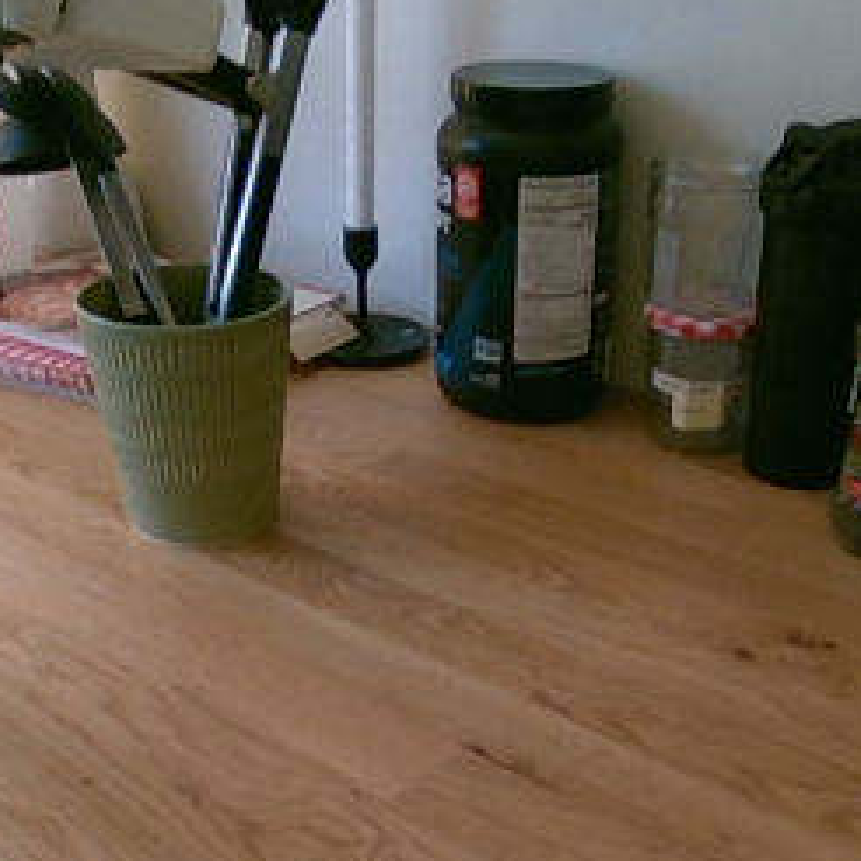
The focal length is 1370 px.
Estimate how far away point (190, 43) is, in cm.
66.6
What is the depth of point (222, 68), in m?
0.780
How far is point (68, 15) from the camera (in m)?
0.637
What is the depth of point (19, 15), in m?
0.623
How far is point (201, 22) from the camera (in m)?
0.666
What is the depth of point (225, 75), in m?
0.784
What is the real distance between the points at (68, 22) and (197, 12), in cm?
6.3
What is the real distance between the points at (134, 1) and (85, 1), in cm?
2.3
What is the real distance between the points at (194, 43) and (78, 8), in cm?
5.7
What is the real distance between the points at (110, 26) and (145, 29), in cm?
1.7
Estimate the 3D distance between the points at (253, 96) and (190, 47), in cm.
14.3
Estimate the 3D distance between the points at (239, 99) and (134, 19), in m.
0.156
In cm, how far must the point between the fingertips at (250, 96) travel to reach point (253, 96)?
0.9
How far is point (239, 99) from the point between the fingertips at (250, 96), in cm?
1.8
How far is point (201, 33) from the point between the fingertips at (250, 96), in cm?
14.8
